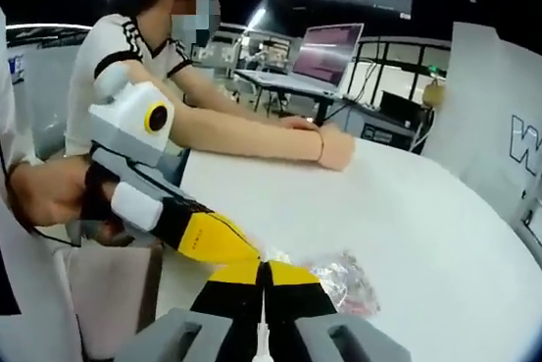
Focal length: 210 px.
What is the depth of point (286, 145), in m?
0.335
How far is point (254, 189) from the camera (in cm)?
27.7
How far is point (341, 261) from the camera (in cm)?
18.8
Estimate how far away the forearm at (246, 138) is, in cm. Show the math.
Physical size ≈ 5.6 cm
Opposite edges: (244, 155), (249, 121)
Size in the image = sqrt((249 - 244)^2 + (155 - 121)^2) = 34 px
Depth = focal length * physical size / size in the image = 210 * 5.6 / 34 = 34.6 cm
